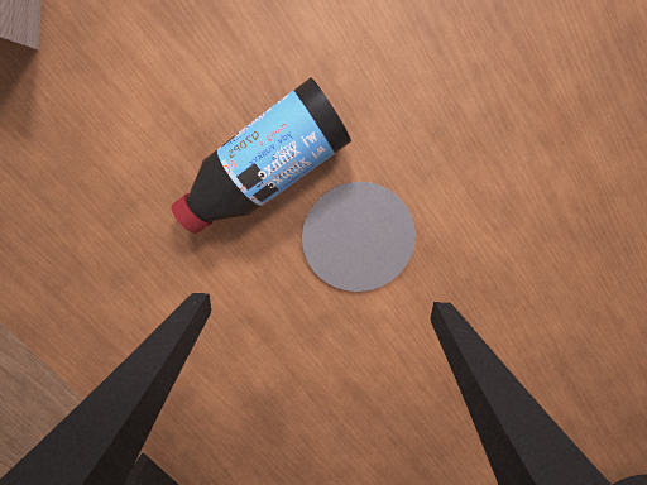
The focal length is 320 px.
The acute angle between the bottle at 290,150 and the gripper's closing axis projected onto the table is 37°.
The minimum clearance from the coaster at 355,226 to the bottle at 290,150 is 2.7 centimeters.
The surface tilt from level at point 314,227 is 0°.
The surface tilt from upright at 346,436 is 90°.
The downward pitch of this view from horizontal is 75°.
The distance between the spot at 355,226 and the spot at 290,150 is 9.4 centimeters.
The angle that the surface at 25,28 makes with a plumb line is 0°.
